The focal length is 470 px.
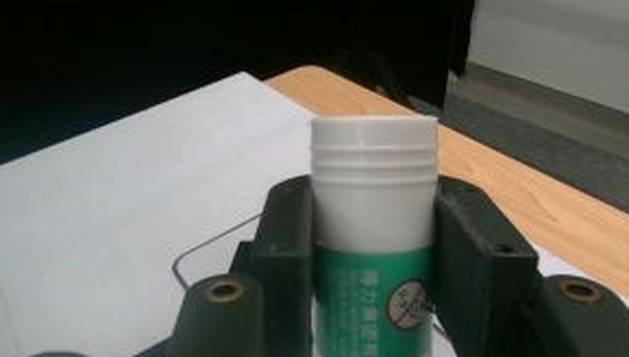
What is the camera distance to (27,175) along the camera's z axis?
0.425 meters

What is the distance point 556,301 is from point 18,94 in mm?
852

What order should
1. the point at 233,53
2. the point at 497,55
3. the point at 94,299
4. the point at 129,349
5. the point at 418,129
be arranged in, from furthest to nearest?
the point at 497,55
the point at 233,53
the point at 94,299
the point at 129,349
the point at 418,129

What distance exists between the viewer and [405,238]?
0.088 metres

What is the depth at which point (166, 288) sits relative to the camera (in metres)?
0.312

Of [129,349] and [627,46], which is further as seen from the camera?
[627,46]

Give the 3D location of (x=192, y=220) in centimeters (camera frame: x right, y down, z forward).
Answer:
(-9.2, 3.2, 36.2)

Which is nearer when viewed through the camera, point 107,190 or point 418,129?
point 418,129

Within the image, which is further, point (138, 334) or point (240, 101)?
point (240, 101)

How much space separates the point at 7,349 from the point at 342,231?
288mm

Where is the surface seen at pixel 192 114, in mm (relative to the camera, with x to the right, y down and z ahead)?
(-124, -65, 488)

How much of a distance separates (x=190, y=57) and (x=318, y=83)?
1.535 feet

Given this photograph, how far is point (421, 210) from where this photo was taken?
0.296 ft

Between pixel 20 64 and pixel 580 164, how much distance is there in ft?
4.745

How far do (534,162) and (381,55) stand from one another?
0.583 metres

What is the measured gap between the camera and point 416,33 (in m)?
1.308

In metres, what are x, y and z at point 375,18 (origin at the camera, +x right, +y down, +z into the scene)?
(0.170, -0.445, 1.319)

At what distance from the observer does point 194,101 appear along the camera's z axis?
1.671 ft

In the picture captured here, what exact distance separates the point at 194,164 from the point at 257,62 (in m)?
0.700

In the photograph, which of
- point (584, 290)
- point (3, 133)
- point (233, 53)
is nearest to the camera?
point (584, 290)

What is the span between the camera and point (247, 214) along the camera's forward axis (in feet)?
1.194

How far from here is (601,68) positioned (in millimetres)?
1485

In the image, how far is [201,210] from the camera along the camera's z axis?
37.2 cm
